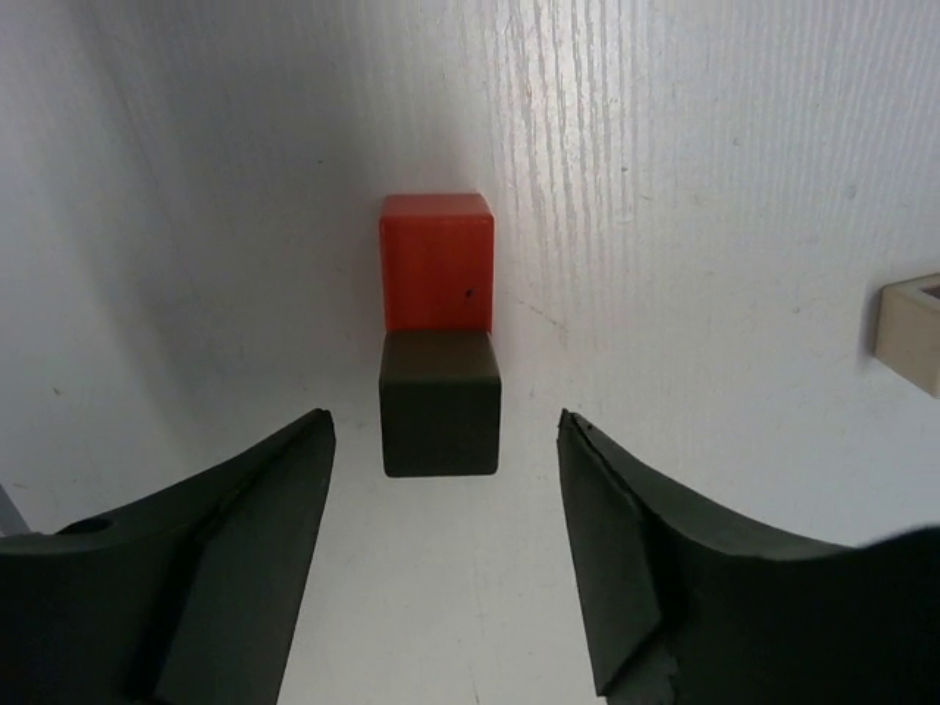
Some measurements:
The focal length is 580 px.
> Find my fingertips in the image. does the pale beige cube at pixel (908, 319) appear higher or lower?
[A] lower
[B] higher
B
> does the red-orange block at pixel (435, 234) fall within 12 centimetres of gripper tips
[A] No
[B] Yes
B
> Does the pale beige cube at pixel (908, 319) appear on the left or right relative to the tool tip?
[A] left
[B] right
B
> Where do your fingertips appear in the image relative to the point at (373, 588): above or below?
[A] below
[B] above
B
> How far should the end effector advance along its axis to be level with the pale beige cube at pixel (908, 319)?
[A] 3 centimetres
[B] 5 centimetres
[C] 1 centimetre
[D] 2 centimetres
B
